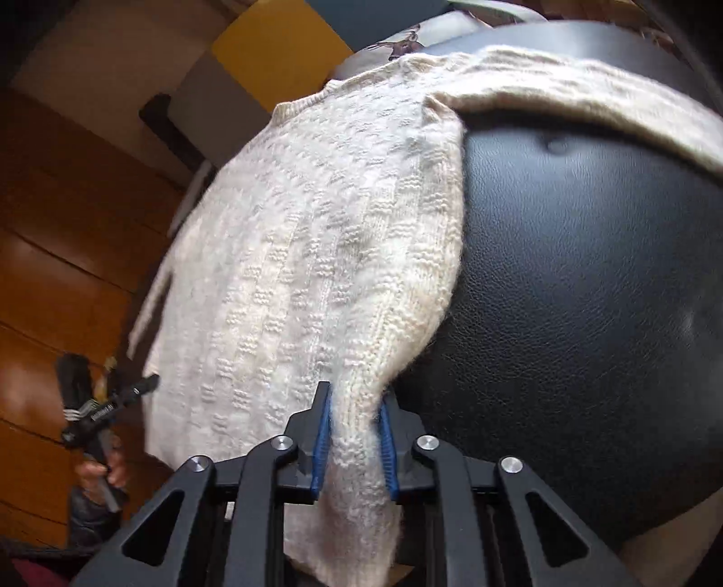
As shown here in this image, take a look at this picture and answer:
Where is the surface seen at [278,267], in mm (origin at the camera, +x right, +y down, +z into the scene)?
(-57, -36, 197)

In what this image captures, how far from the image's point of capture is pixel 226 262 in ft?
0.85

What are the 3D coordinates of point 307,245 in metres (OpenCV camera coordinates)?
(-0.034, -0.048, 0.186)

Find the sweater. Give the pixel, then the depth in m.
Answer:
(316, 249), 0.178 m

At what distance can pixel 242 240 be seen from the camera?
10.03 inches

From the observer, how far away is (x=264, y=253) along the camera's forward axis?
216 mm

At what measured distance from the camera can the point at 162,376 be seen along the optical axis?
0.28 meters

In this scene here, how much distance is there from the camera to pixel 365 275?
13.6 centimetres

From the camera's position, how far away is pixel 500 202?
131 millimetres

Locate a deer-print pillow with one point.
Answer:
(406, 35)

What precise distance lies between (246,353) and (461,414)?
0.457 feet

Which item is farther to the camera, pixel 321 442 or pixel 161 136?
pixel 161 136

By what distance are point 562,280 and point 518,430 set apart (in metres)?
0.07

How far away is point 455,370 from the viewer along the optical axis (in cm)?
11.8

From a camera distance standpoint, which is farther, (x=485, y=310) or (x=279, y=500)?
(x=485, y=310)

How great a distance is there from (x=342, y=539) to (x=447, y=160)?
0.660ft

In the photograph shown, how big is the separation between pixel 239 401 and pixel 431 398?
0.406ft

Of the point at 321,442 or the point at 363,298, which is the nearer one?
the point at 321,442

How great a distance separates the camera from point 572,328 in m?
0.09
